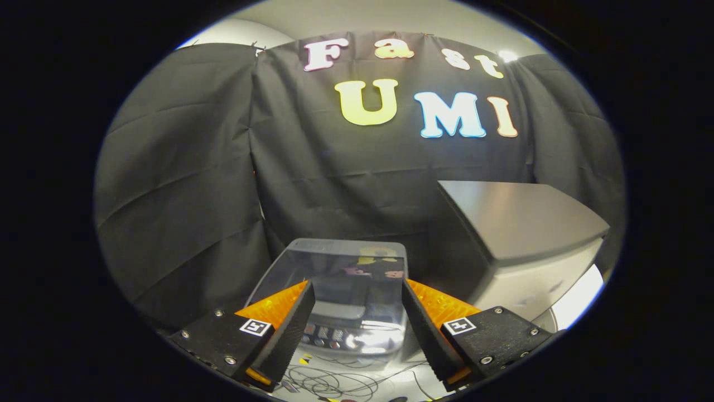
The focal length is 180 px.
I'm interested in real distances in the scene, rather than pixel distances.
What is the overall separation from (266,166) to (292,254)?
0.55 meters

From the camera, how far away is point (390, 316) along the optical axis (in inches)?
12.56

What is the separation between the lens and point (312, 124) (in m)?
0.79

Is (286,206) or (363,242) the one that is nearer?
(363,242)

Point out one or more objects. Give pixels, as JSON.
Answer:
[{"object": "white table", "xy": [574, 304]}, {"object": "small washing machine", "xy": [346, 340]}]

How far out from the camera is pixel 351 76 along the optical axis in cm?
71.0

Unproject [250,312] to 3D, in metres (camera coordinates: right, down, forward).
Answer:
(-0.070, 0.075, 0.080)

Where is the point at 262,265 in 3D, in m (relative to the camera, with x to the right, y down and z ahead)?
(-0.525, 0.348, 0.827)

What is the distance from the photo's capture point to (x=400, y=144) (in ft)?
2.74

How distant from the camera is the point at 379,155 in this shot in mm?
855

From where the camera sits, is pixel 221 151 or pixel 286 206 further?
pixel 286 206

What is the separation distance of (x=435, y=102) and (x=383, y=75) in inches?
12.65

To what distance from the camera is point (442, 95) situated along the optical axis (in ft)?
2.32

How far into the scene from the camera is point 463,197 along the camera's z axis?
31.6 cm

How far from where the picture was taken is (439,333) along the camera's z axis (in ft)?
0.21

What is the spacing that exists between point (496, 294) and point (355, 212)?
810mm

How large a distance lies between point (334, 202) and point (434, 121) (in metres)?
0.70

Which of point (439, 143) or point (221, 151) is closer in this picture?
point (221, 151)
